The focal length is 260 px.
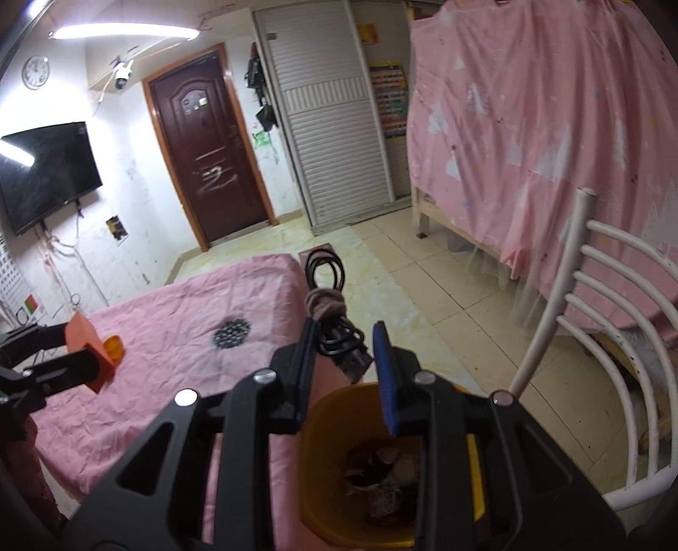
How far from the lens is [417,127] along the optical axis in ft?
4.501

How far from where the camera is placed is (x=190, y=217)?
234.5 cm

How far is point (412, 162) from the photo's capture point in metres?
1.520

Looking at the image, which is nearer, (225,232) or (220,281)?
(220,281)

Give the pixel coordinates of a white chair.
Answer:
(593, 297)

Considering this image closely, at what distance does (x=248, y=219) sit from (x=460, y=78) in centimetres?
236.4

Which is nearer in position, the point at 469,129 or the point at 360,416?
the point at 360,416

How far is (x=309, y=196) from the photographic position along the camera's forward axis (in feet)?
6.698

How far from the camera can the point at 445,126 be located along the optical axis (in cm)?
114.7

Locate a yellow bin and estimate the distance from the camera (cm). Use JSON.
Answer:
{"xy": [322, 466], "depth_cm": 27.6}

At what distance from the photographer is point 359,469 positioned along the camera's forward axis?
0.332 m

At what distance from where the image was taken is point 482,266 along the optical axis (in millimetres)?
1210

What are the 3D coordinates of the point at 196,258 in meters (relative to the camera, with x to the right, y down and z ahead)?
(-1.558, -0.089, 2.465)

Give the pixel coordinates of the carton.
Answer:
(82, 335)

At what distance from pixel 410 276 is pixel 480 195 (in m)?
0.620

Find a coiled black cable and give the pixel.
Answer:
(337,335)

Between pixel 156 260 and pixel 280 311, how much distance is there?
7.750ft

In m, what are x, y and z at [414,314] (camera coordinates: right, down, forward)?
(0.351, 0.233, 1.250)

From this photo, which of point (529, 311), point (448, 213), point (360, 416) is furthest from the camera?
point (448, 213)

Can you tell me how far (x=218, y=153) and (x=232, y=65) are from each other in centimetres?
92.6

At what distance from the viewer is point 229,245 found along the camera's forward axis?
2.509 metres
